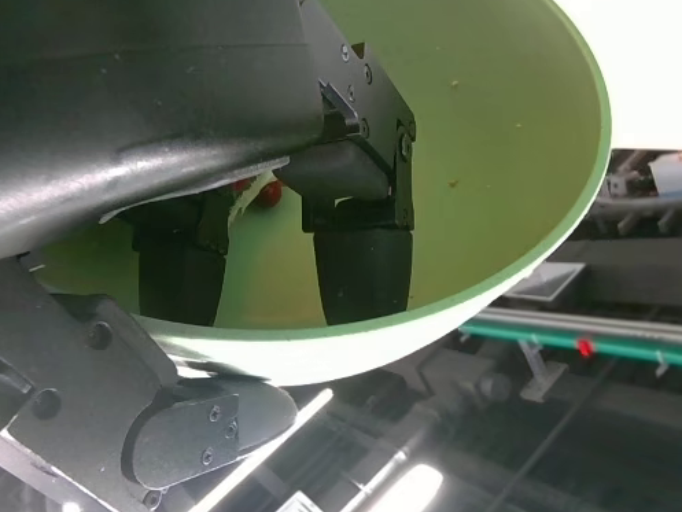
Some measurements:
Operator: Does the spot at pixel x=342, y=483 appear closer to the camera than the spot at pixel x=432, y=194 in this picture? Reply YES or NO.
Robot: NO.
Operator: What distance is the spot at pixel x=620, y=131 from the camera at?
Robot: 6.8 ft.
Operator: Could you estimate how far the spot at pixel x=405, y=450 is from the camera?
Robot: 12.4 ft.
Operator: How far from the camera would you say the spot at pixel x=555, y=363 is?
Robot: 12.3 ft.
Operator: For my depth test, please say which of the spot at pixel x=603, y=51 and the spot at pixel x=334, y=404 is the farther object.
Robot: The spot at pixel x=334, y=404.
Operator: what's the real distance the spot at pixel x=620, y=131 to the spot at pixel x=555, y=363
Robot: 7.0 ft.
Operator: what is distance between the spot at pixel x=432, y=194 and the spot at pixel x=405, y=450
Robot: 12.7 ft.
